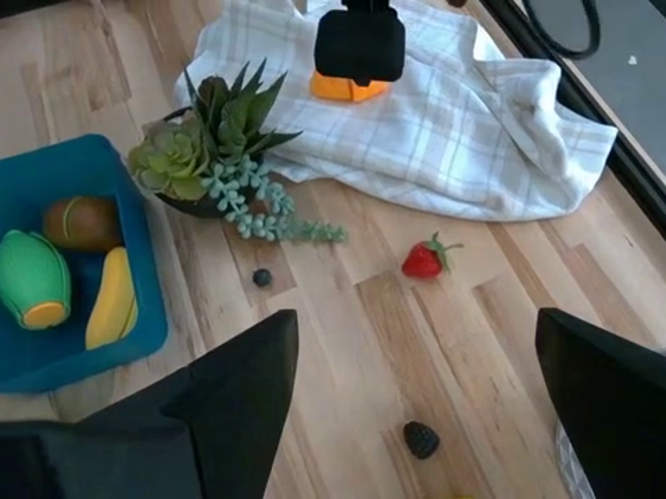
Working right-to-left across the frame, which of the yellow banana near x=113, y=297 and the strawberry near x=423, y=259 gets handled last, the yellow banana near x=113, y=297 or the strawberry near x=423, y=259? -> the yellow banana
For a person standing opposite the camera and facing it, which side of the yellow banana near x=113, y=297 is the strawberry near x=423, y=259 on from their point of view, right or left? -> left
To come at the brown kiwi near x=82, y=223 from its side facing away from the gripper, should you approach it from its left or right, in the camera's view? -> left
